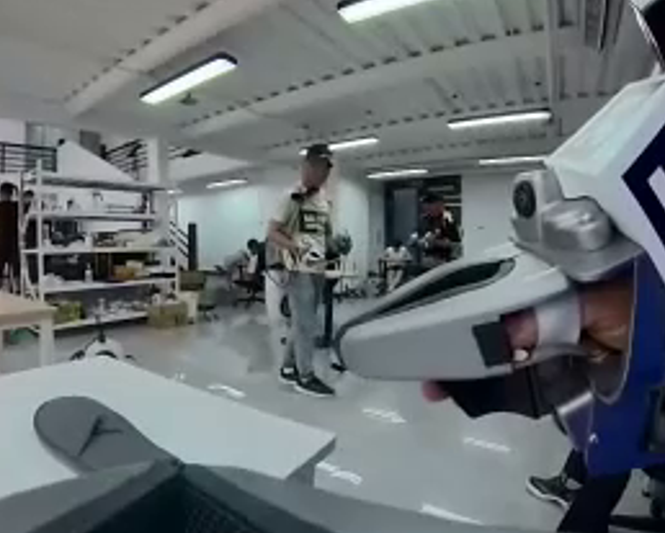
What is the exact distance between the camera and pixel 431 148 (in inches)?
247.45

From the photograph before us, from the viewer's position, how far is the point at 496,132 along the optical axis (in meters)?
6.137

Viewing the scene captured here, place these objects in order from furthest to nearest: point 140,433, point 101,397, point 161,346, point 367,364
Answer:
point 161,346
point 101,397
point 140,433
point 367,364

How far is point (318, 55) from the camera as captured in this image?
12.086 feet

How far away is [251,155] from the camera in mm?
5500

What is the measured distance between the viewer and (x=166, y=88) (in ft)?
10.173

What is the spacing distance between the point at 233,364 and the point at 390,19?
325.1 cm

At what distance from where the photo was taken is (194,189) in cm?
588.1

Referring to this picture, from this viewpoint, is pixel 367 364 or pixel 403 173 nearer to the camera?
pixel 367 364

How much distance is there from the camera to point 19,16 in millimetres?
1998

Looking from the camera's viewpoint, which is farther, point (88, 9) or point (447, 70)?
point (447, 70)

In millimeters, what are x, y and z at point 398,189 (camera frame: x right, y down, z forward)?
(1099, -1248, 6660)

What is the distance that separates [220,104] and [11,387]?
15.745 ft

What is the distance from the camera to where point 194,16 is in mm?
2602

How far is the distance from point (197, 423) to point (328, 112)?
5200 millimetres

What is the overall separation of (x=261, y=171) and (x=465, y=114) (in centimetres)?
302.9

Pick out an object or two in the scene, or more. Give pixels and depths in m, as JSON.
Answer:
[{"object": "slipper", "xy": [94, 426], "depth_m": 0.391}]

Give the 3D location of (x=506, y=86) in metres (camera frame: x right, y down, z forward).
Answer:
(2.172, -2.070, 4.632)
